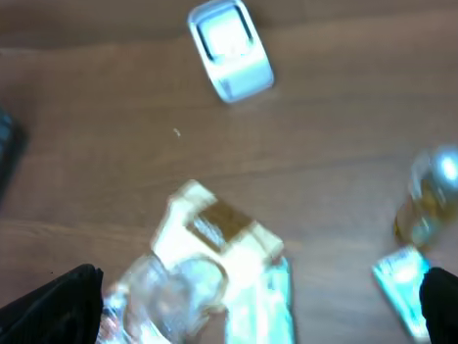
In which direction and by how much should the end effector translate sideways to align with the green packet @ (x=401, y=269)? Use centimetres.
right by 13.6
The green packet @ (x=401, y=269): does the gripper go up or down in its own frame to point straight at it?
down
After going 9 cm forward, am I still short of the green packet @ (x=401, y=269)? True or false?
true
